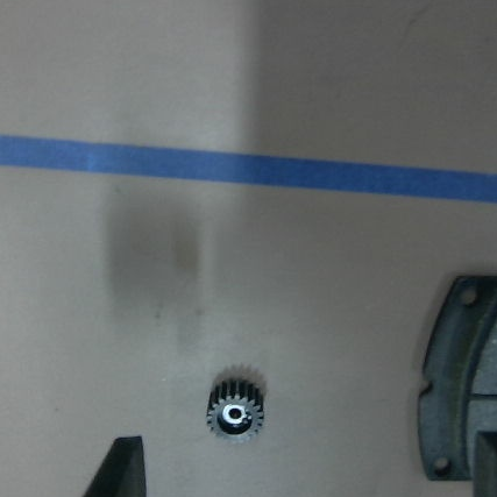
In this image, the depth of the bearing gear located at (235, 400) is roughly 20.0 cm.
For alignment with the bearing gear located at (235, 400), the direction of travel is left.
